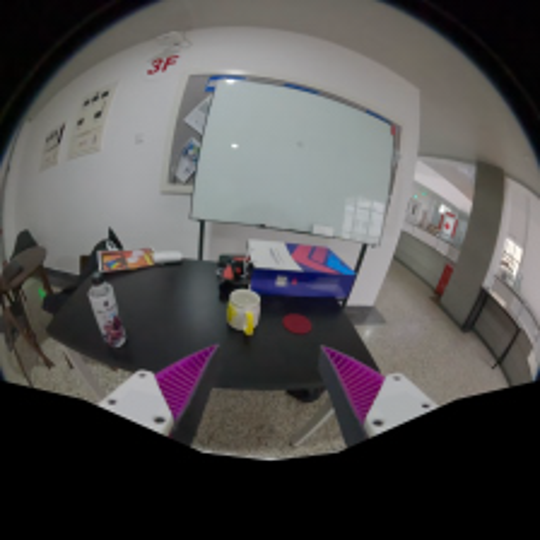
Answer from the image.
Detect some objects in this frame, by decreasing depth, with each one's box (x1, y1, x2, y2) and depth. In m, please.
paper poster: [176, 137, 200, 183]; 1.312 m
paper poster: [183, 96, 212, 135]; 1.158 m
whiteboard: [190, 80, 393, 243]; 1.041 m
blue cardboard box: [248, 241, 357, 299]; 0.718 m
orange book: [99, 248, 154, 272]; 0.712 m
red round coaster: [282, 313, 311, 335]; 0.627 m
white and yellow mug: [227, 289, 260, 335]; 0.606 m
clear plastic bottle: [89, 272, 125, 347]; 0.324 m

